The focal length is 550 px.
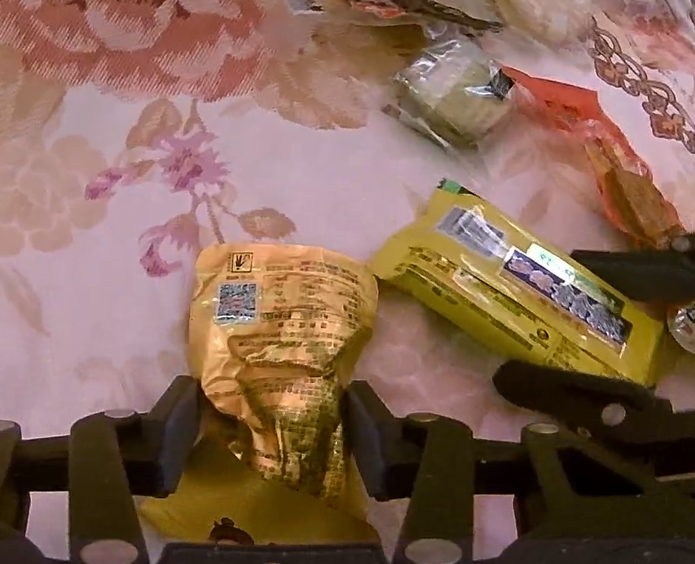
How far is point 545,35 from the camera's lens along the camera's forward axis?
27.2 centimetres

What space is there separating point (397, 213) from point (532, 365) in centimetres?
7.9

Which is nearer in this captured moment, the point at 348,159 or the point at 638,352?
the point at 638,352

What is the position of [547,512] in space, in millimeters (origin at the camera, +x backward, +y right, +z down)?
(-70, 29, 32)

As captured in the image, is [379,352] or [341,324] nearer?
[341,324]

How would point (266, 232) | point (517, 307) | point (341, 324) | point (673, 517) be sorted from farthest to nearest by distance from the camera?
point (266, 232)
point (517, 307)
point (341, 324)
point (673, 517)

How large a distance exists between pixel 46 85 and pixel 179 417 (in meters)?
0.154

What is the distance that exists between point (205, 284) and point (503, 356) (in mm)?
100

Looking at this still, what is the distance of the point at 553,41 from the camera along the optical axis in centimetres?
27.6

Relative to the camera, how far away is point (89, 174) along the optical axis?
189 mm

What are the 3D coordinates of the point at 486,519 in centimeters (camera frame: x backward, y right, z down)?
(-15.1, 4.3, 7.0)

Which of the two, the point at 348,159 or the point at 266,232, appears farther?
the point at 348,159

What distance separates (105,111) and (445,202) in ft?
0.450

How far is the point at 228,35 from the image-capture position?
0.222m

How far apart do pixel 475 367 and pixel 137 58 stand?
179 mm

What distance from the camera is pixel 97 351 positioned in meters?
0.160

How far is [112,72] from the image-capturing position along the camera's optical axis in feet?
0.657

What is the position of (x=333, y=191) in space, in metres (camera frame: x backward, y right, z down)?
(-0.210, -0.005, -0.034)

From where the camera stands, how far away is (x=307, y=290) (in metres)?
0.162

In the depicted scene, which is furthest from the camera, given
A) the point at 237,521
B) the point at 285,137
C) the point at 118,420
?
the point at 285,137

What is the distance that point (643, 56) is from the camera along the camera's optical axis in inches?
12.43

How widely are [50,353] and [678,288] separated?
209 mm

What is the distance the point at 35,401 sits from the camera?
0.478 feet
